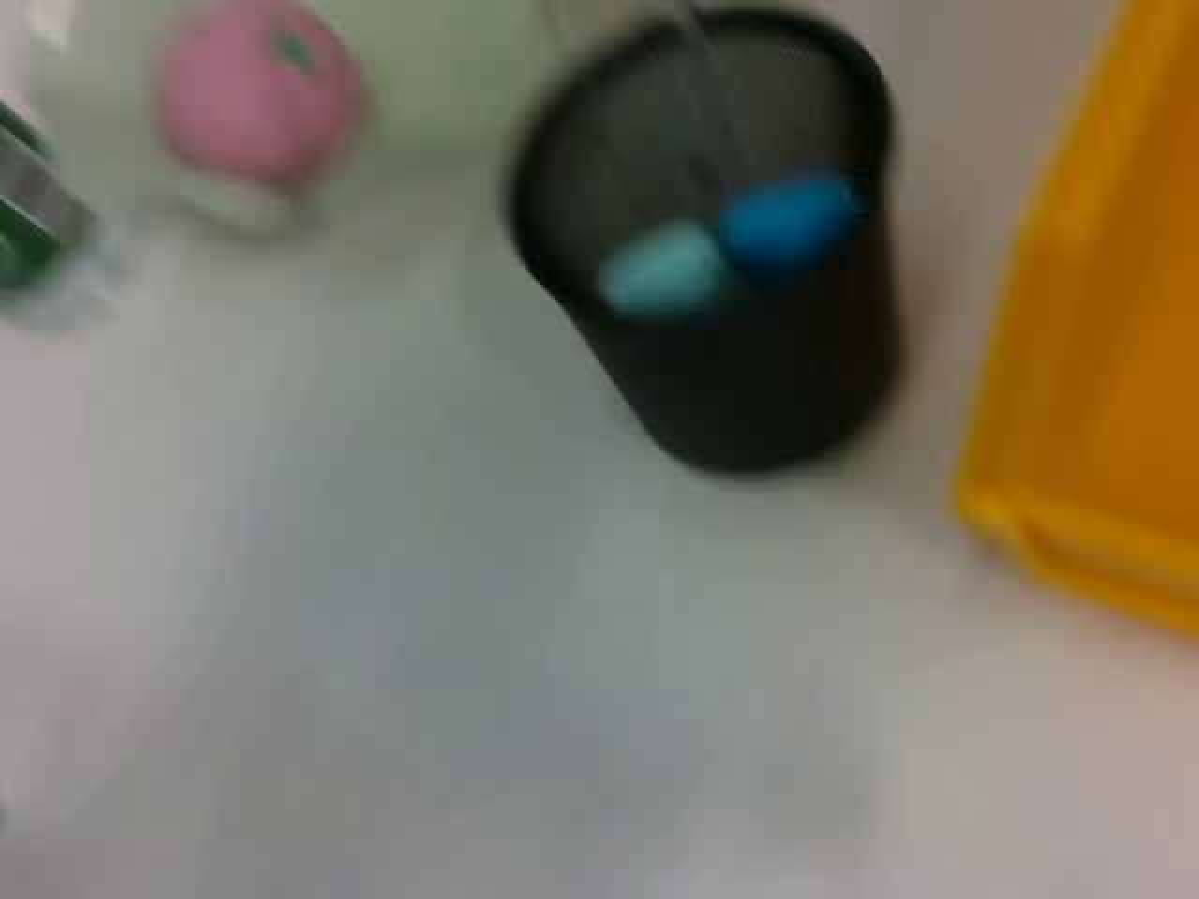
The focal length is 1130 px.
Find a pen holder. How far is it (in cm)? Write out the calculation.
Position in the image: (750, 375)
Edges: (515, 243), (888, 231)
Span in the image = √((888 − 515)² + (243 − 231)²) = 373 px
Physical span ≈ 8.3 cm
Depth = focal length × physical span / span in the image = 1130 × 8.3 / 373 = 25.1 cm
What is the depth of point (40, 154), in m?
0.383
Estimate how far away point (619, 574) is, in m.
0.319
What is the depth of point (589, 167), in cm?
27.7
